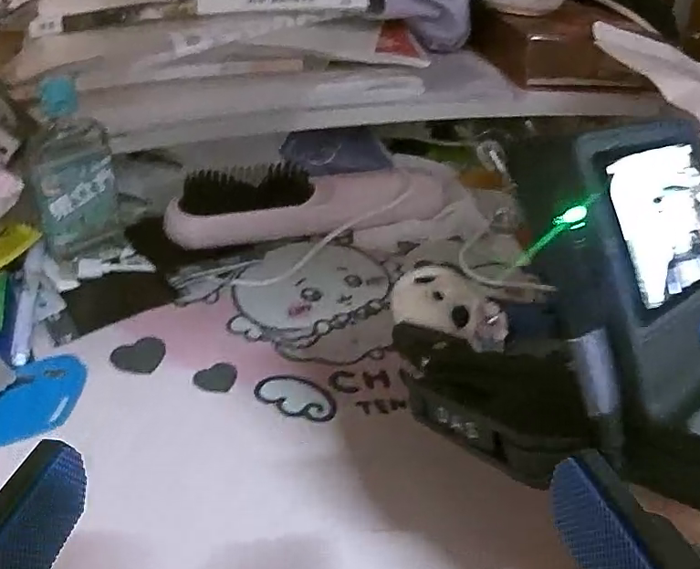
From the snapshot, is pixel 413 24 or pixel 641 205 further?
pixel 413 24

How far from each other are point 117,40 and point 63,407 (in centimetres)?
26.0

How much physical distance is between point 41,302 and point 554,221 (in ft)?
0.887

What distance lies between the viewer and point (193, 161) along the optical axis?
1.106 feet

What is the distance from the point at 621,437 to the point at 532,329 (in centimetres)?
12.5

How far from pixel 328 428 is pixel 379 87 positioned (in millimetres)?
235

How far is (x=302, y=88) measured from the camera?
0.361 metres

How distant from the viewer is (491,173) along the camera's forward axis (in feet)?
1.441

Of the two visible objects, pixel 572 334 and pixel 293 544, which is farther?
pixel 293 544

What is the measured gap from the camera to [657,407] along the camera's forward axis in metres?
0.132

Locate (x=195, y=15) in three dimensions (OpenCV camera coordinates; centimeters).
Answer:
(-10.9, -19.7, 36.3)

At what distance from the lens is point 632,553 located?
0.076 meters

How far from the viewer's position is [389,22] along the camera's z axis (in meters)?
0.440

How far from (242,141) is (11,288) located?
6.67 inches

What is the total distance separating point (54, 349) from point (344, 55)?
0.878ft

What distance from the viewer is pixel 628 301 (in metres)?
0.133

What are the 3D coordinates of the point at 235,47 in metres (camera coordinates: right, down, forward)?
(-0.077, -0.165, 0.360)

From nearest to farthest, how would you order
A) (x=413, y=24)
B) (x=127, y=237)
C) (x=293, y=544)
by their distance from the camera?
(x=293, y=544) < (x=127, y=237) < (x=413, y=24)

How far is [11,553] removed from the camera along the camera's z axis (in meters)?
0.073

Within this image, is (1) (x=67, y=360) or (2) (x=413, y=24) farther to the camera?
(2) (x=413, y=24)

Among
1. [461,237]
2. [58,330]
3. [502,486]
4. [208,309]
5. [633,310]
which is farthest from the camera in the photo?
[461,237]

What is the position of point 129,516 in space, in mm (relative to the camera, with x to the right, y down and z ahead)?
(-90, 96, 204)

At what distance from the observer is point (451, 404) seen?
0.188 m
